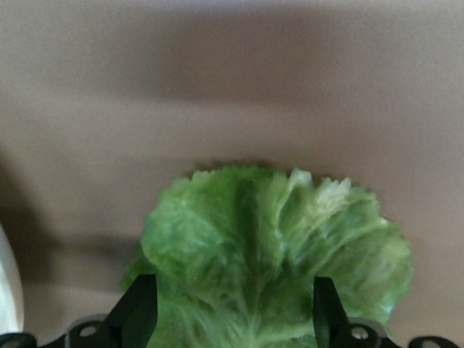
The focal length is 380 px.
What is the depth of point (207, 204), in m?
0.14
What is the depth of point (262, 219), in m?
0.14
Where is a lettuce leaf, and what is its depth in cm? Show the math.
Pixel: (268, 271)
Edge pixels: (123, 276), (411, 276)
Size in the image = 411 - 123 = 288 px
Real size ≈ 12.3 cm
Distance from the camera = focal length · real size / size in the image = 380 · 12.3 / 288 = 16.2 cm
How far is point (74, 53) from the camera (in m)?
0.13
